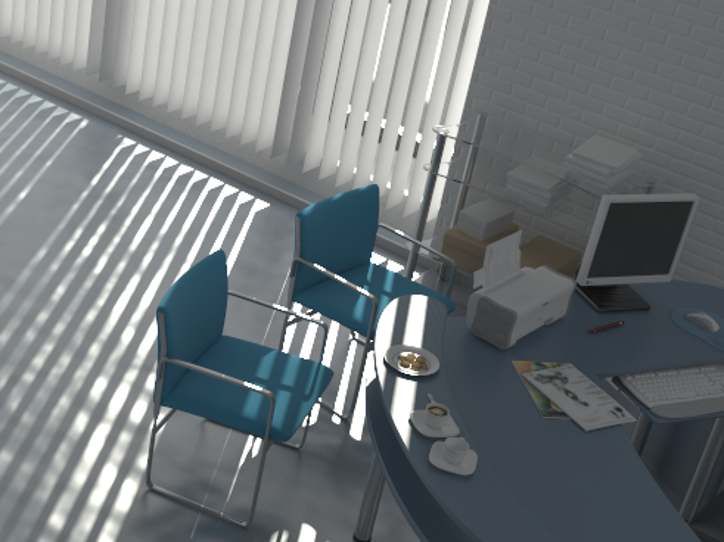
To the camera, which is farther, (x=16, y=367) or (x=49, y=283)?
(x=49, y=283)

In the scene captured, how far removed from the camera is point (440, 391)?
3625 mm

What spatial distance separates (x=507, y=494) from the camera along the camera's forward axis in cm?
327

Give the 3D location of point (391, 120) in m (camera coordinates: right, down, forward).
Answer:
(0.14, -0.72, 6.25)

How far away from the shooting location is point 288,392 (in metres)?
4.37

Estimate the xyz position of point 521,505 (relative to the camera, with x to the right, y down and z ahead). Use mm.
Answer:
(386, 575, 3238)

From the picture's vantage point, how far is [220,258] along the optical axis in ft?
14.8

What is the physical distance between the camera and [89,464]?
4.46 meters

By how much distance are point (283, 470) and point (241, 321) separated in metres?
1.01

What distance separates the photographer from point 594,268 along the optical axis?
446 centimetres

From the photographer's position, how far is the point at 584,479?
11.9 ft

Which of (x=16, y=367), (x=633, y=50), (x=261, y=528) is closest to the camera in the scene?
(x=261, y=528)

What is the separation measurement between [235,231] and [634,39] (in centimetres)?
203

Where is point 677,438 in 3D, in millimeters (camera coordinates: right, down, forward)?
(1174, 627, 5017)

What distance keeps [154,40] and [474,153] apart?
2.06 m

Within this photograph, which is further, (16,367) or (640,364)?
(16,367)

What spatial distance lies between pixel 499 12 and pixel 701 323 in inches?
71.2

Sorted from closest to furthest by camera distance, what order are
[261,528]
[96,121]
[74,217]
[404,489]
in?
1. [404,489]
2. [261,528]
3. [74,217]
4. [96,121]

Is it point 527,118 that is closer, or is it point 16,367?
point 16,367

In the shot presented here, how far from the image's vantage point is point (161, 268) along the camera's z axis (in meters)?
5.78

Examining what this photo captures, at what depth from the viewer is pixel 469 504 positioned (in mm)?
3200

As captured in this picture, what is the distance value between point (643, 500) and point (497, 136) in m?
2.30

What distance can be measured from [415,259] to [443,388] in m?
2.18
